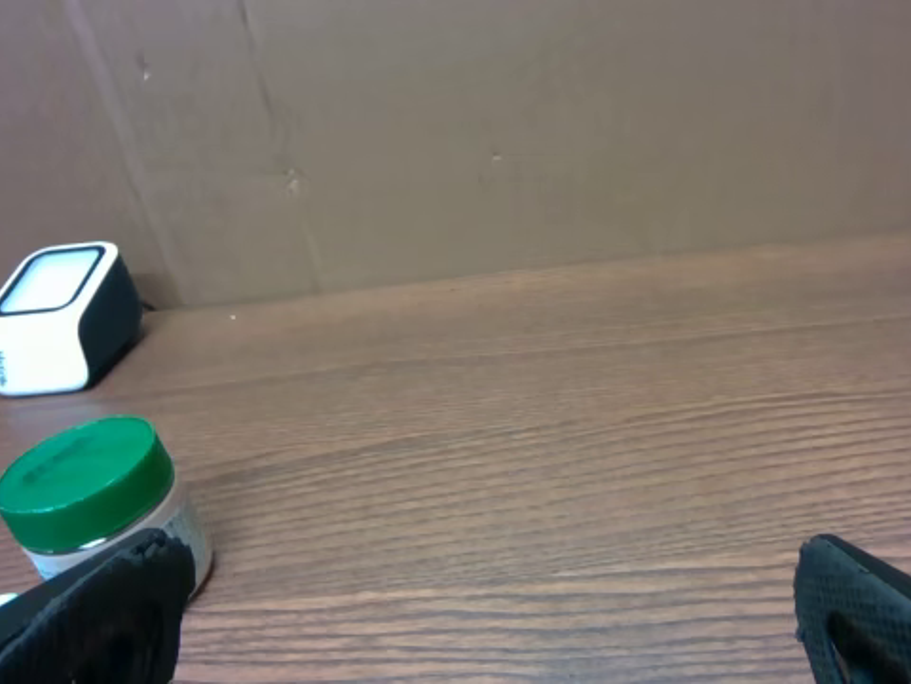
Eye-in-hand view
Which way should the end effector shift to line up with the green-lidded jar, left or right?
Left.
